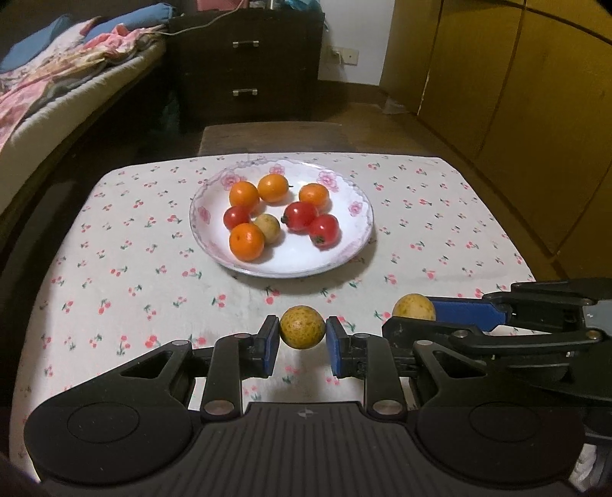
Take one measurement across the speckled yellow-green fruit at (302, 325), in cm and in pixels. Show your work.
Physical size ~ 2.4 cm
Edge pixels: (302, 305), (302, 349)
Size in the image = 349 - 305 = 44 px
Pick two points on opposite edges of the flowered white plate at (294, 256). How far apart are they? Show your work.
Physical size ~ 17.8 cm
Edge pixels: (190, 219), (372, 219)
Size in the image = 372 - 190 = 182 px
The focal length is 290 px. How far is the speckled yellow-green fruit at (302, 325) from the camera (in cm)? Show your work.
Depth = focal length * physical size / size in the image = 290 * 2.4 / 44 = 15.8 cm
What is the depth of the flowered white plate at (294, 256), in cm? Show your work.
Depth = focal length * physical size / size in the image = 290 * 17.8 / 182 = 28.4 cm
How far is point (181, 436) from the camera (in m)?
0.048
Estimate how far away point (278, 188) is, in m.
0.306
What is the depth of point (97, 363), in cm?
17.8
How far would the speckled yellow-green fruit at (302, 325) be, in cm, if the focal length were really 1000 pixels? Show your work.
Depth = focal length * physical size / size in the image = 1000 * 2.4 / 44 = 54.5 cm
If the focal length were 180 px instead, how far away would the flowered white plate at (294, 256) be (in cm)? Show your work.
Depth = focal length * physical size / size in the image = 180 * 17.8 / 182 = 17.6 cm
